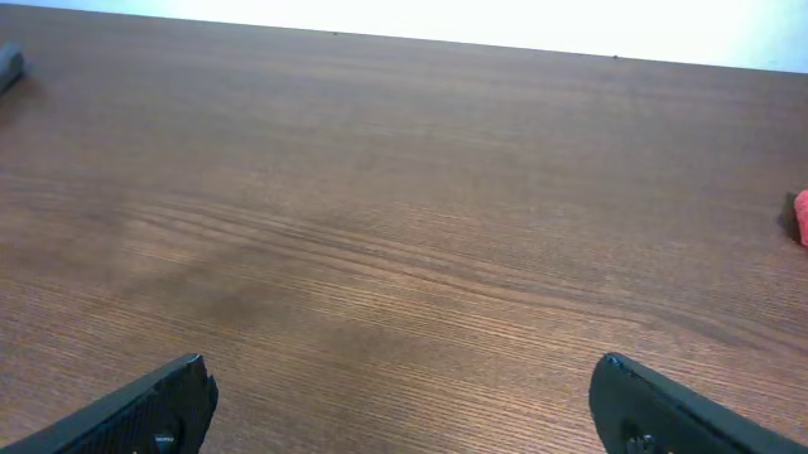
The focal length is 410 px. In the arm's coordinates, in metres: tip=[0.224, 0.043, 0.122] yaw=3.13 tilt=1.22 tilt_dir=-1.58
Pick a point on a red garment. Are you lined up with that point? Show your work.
Red garment: at (801, 217)
Where the gripper would land if it went straight down: below the picture
Gap right in the picture: about 0.303 m
Gap up in the picture: about 0.185 m
Picture right, in the arm's axes = (cos(yaw), sin(yaw)) = (cos(3.13), sin(3.13)) = (-1.000, 0.012)
Picture up, in the arm's axes = (-sin(yaw), cos(yaw)) = (-0.012, -1.000)
Move = gap right * picture right + gap up * picture up = 0.303 * (-1.000, 0.012) + 0.185 * (-0.012, -1.000) = (-0.305, -0.181) m
New position = tip + move = (0.224, 0.043) + (-0.305, -0.181) = (-0.081, -0.138) m
Distance to move = sqrt((-0.305)^2 + (-0.181)^2) = 0.355 m
Lined up (within 0.02 m)? 0.355 >= 0.02, so no
